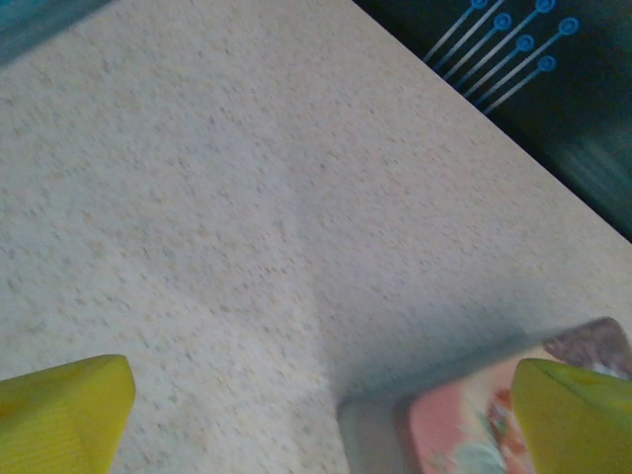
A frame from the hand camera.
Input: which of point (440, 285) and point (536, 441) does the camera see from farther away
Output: point (440, 285)
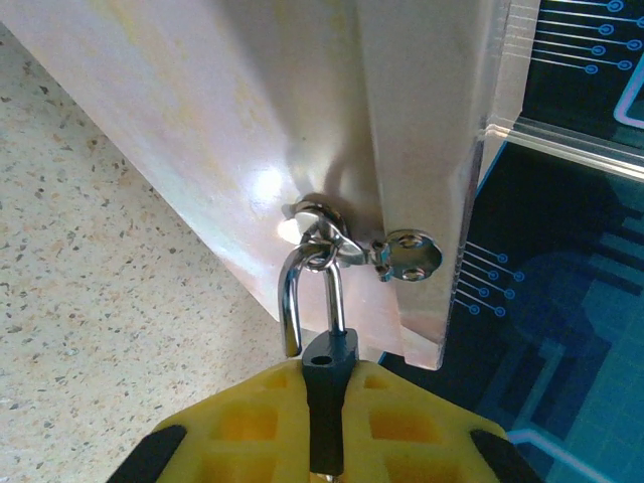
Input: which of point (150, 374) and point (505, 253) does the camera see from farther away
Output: point (505, 253)
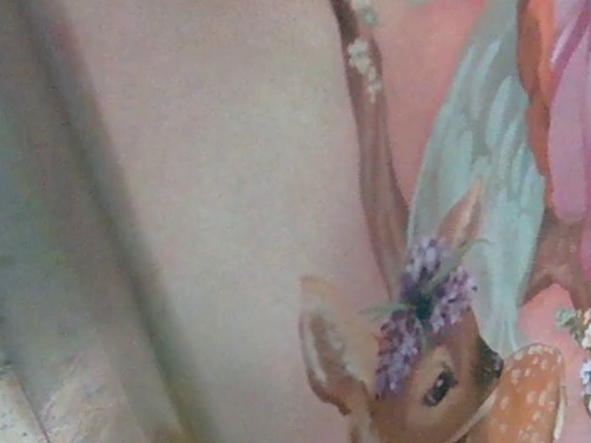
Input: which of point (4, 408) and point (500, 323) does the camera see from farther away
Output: point (4, 408)
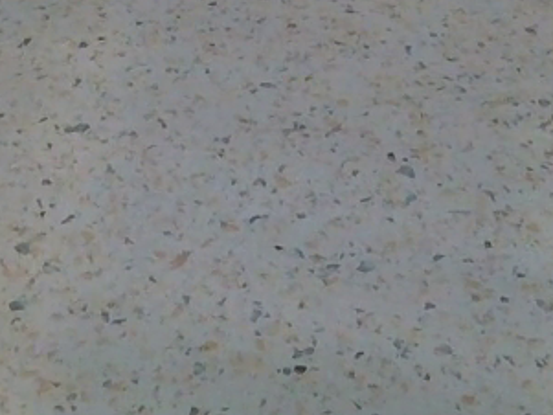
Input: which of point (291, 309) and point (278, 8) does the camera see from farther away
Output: point (278, 8)
